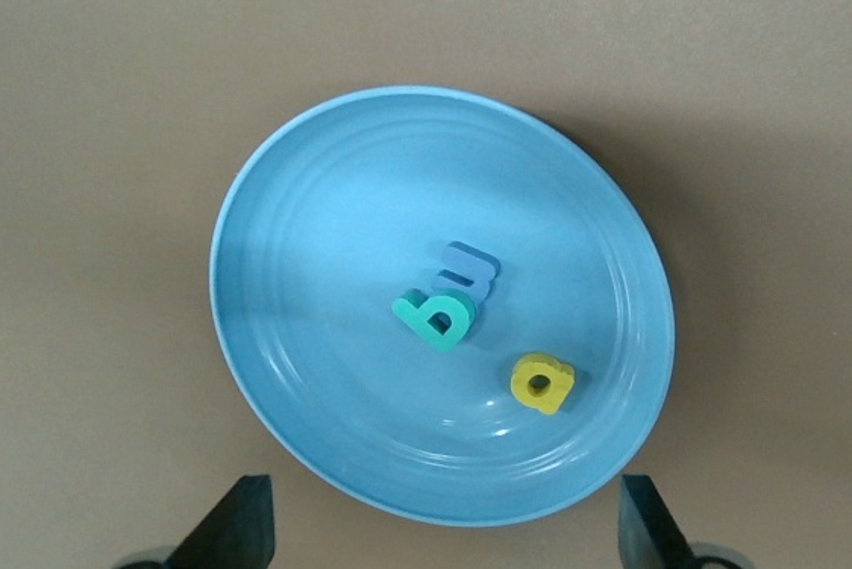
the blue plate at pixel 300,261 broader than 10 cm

yes

